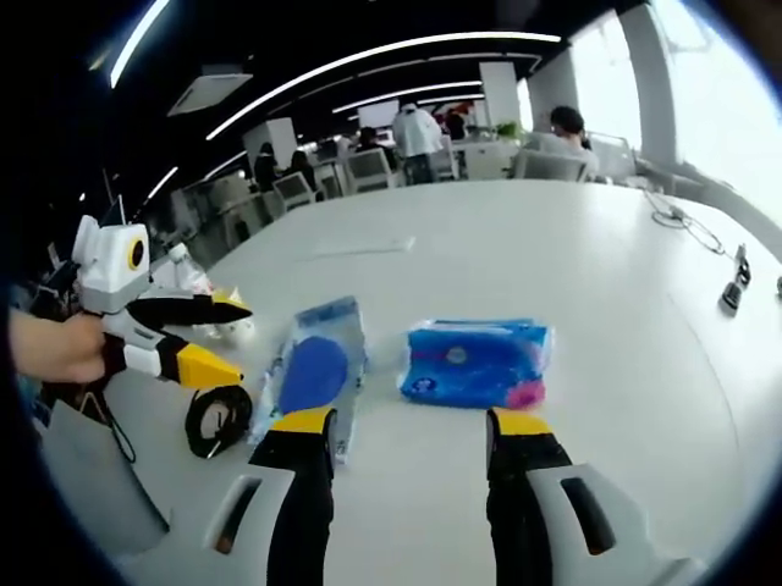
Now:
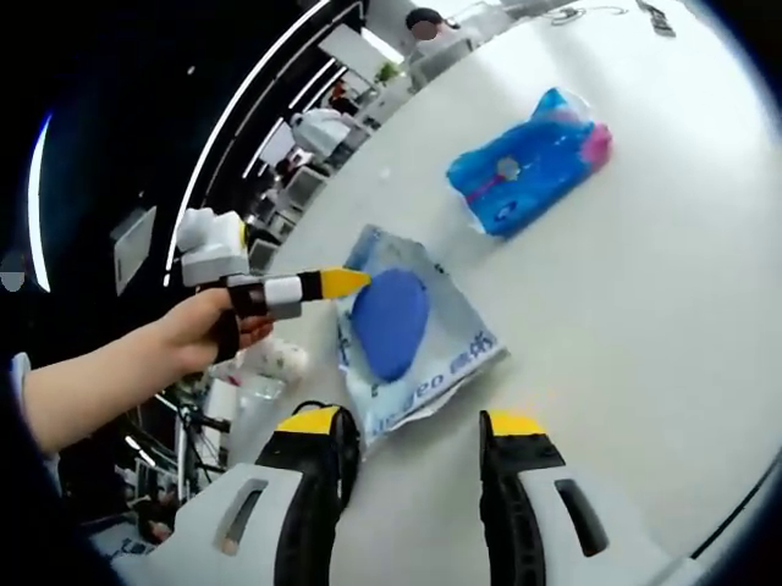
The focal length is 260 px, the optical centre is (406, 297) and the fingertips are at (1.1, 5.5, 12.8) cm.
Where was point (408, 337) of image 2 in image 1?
[311, 401]
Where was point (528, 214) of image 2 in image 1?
[436, 400]
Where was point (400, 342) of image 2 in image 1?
[303, 398]
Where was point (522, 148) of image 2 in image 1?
[477, 351]
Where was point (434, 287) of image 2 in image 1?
[347, 387]
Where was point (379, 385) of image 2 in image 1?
[277, 411]
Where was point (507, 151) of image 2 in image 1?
[462, 345]
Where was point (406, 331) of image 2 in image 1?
[313, 396]
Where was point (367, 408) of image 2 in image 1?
[262, 419]
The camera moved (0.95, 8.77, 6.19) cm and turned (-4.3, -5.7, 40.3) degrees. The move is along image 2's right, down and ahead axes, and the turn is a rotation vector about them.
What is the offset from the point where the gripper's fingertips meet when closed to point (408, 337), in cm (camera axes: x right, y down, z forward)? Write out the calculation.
Same point in image 1: (311, 401)
Lens distortion: too large to triangulate
Depth: about 18.1 cm
Right of the camera = (x - centre x) * depth / focal length = (408 - 406) * 18.1 / 260 = 0.1 cm
Down from the camera = (y - centre y) * depth / focal length = (337 - 297) * 18.1 / 260 = 2.8 cm
From the fingertips = (right, down, depth) - fingertips = (0.1, 2.8, 18.1) - (1.1, 5.5, 12.8) = (-1.0, -2.7, 5.3) cm
Would closing now pinch that exact spot? no
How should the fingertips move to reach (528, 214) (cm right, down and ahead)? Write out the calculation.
Same point in image 1: (436, 400)
Lens distortion: too large to triangulate
Depth: about 15.5 cm
Right of the camera: about 8.2 cm
Down from the camera: about -5.6 cm
From the fingertips = (right, down, depth) - fingertips = (8.2, -5.6, 15.5) - (1.1, 5.5, 12.8) = (7.1, -11.1, 2.7) cm
Would closing now pinch that exact spot? no
